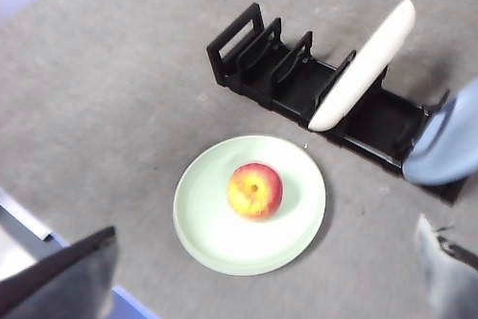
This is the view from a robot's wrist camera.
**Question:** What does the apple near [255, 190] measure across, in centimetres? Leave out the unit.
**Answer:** 6.7

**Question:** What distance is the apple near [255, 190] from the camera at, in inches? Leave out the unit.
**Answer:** 20.8

